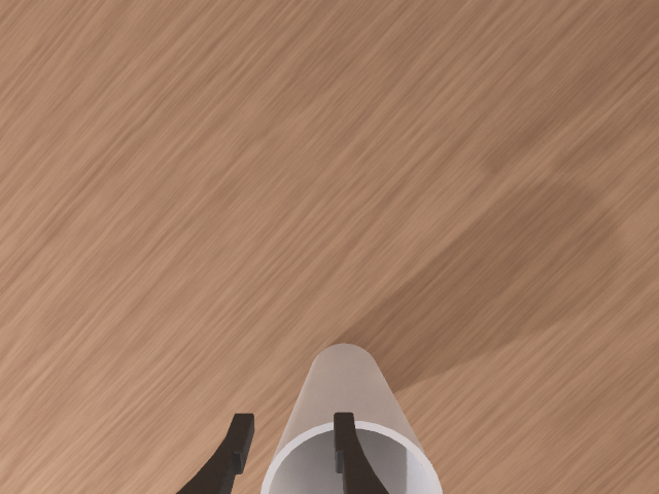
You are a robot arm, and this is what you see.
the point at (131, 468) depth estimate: 24 centimetres
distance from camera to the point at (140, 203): 23 centimetres
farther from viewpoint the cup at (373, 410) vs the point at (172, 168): the point at (172, 168)
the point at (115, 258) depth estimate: 23 centimetres
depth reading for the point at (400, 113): 22 centimetres
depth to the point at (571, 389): 23 centimetres
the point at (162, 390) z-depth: 24 centimetres
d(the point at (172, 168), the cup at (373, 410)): 19 centimetres
